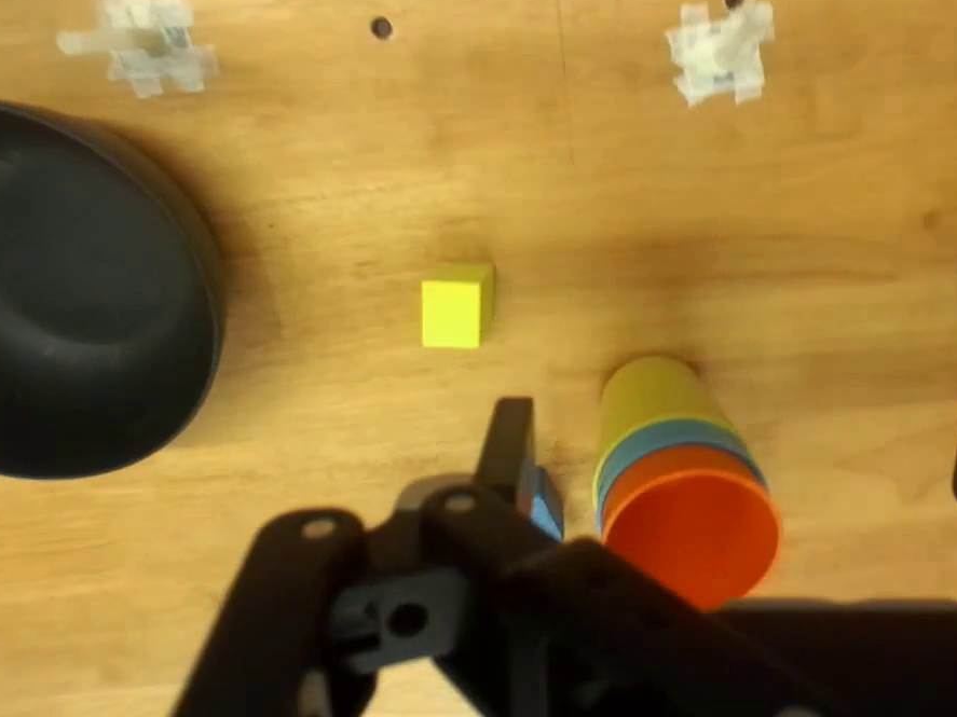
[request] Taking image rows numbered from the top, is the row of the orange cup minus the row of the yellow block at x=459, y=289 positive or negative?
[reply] Positive
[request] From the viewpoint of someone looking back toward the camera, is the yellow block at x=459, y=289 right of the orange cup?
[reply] Yes
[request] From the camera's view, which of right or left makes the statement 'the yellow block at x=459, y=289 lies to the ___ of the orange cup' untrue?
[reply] Right
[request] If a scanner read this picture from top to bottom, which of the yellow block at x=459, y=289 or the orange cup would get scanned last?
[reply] The orange cup
